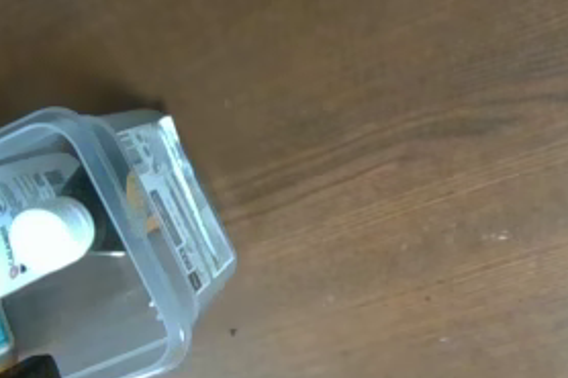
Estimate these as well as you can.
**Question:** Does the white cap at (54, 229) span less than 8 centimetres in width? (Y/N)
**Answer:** Y

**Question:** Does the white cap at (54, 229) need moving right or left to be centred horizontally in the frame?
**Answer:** right

